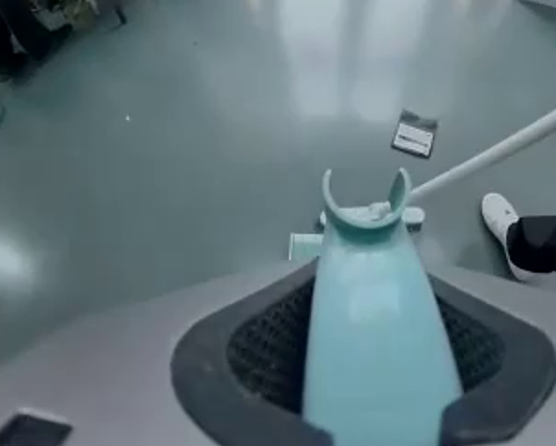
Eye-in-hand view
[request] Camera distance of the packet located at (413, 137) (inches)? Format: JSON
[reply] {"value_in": 33.9}
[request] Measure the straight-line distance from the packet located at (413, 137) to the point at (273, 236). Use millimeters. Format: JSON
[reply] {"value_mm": 578}
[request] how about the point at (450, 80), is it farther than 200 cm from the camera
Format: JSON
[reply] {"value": false}
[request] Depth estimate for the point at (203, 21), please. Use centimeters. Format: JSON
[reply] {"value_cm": 118.3}
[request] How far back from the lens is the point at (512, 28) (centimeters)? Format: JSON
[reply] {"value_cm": 95.2}
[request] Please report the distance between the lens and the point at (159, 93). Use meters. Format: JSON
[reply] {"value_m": 1.061}
